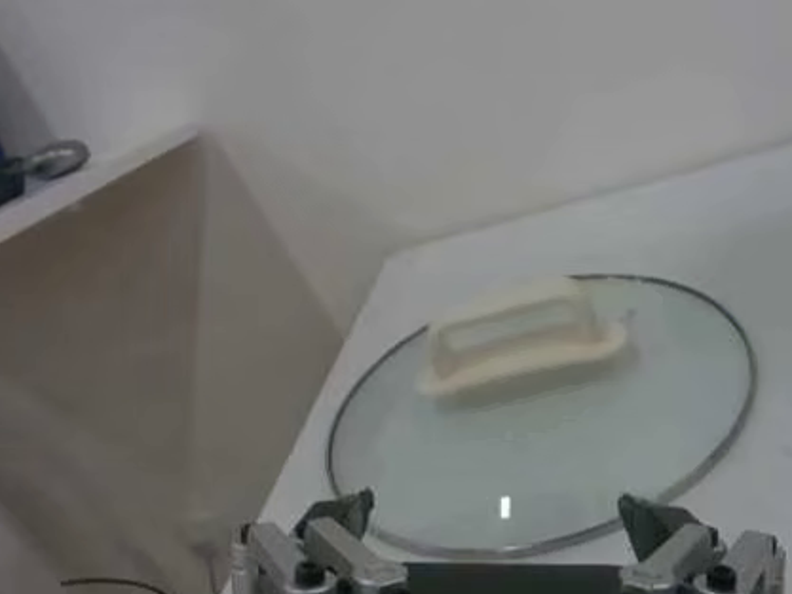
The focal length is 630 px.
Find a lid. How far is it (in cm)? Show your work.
Pixel: (498, 477)
Opposite edges: (336, 491), (750, 352)
Size in pixels = √((750 - 336)² + (491 - 352)²) = 437 px
Physical size ≈ 26.4 cm
Depth = focal length × physical size / size in pixels = 630 × 26.4 / 437 = 38.1 cm
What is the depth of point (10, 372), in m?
0.94
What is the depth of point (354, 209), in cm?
72.5
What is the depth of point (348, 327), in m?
0.81
